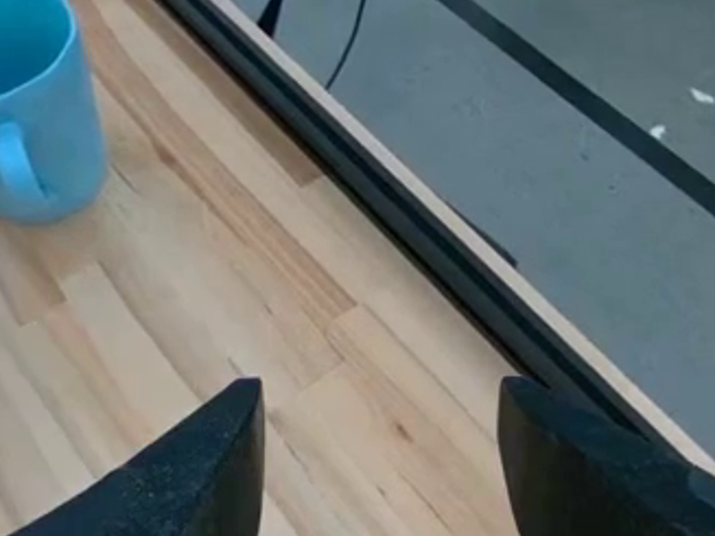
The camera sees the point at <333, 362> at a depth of 34.8 cm.
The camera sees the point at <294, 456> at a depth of 32.1 cm.
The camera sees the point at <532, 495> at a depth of 9.3 cm.
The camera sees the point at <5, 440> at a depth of 31.6 cm.
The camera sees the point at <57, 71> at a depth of 31.2 cm.
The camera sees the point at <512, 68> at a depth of 175.3 cm.
